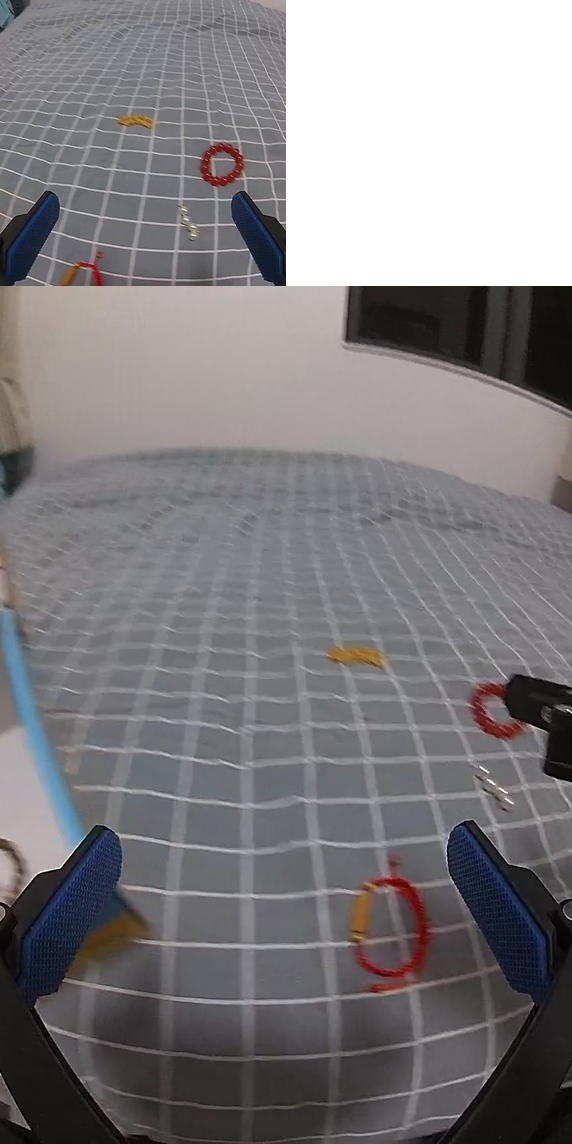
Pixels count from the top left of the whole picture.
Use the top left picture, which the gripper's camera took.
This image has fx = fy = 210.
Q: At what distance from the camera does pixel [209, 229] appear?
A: 9.8 inches, roughly.
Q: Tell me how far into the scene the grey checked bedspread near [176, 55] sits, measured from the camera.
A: Approximately 22.3 inches.
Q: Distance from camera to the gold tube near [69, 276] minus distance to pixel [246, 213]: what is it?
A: 4.7 inches behind.
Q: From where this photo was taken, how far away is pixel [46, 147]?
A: The camera is 13.5 inches from pixel [46, 147].
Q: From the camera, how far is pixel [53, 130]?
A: I'd say 14.5 inches.
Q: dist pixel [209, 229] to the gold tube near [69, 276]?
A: It comes to 7.3 inches.
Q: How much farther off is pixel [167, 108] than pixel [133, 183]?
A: Around 4.1 inches, I think.
